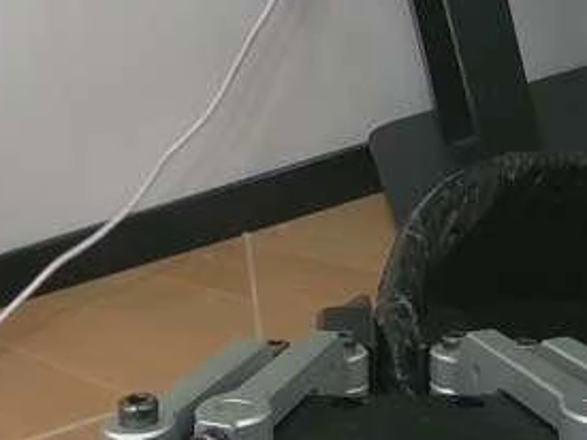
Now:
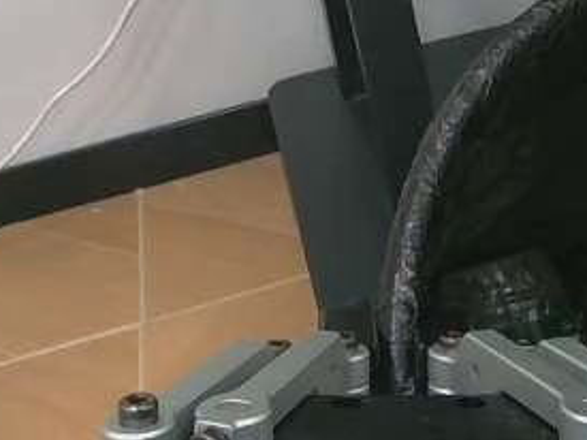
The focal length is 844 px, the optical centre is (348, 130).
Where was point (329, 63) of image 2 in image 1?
[429, 107]
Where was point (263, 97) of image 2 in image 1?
[364, 141]
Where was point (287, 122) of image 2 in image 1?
[388, 165]
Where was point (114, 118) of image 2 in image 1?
[222, 167]
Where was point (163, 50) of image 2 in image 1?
[267, 101]
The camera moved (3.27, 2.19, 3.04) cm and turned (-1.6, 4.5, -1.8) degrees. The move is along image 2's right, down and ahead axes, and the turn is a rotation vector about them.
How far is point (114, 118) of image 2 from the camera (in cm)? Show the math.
Match in image 1: (222, 167)
Lens distortion: small
Without the rotation = (222, 167) rotated by (1.6, -4.5, 1.8) degrees = (153, 139)
Parallax in x = 153 - 114 = 39 px
Pixels from centre = 153 - 348 = -195 px
Depth = (focal length × move right - pixels from centre × move ahead) / parallax = (844 × 3.27 - (-195) × 3.04) / 39 = (2759.88 - (-592.8)) / 39 = 3352.68 / 39 = 86.0 cm
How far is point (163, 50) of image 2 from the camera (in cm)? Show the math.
Match in image 1: (267, 101)
Lens distortion: small
Without the rotation = (267, 101) rotated by (1.6, -4.5, 1.8) degrees = (201, 73)
Parallax in x = 201 - 163 = 38 px
Pixels from centre = 201 - 348 = -147 px
Depth = (focal length × move right - pixels from centre × move ahead) / parallax = (844 × 3.27 - (-147) × 3.04) / 38 = (2759.88 - (-446.88)) / 38 = 3206.76 / 38 = 84.4 cm
